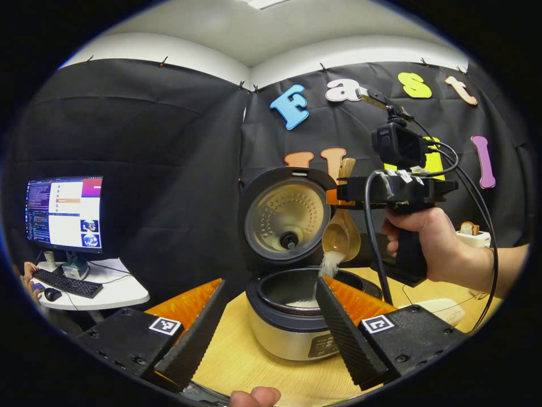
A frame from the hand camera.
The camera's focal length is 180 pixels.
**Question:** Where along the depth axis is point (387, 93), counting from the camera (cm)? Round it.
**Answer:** Around 59 cm.

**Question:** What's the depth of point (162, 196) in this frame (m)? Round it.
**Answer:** The depth is 0.76 m.

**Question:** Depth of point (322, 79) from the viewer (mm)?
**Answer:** Around 779 mm.

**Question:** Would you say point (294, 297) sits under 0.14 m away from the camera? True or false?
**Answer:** False.

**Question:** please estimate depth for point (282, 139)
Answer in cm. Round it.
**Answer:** 91 cm or so.

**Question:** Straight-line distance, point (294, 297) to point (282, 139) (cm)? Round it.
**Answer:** Approximately 85 cm.

